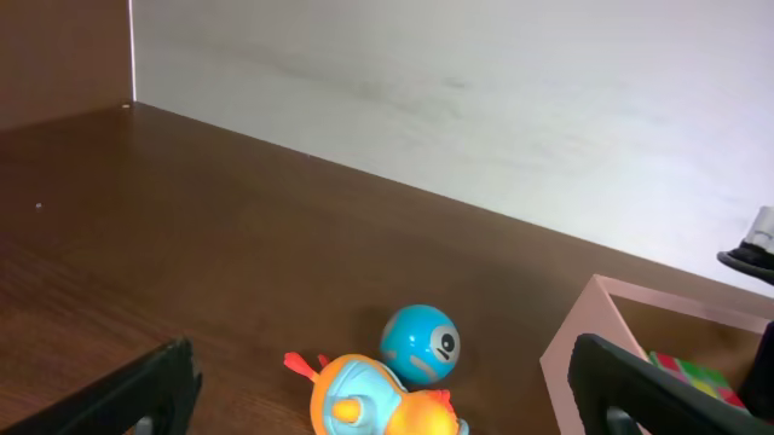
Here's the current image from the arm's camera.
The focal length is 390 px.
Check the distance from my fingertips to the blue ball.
184 millimetres
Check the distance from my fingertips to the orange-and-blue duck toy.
145 millimetres
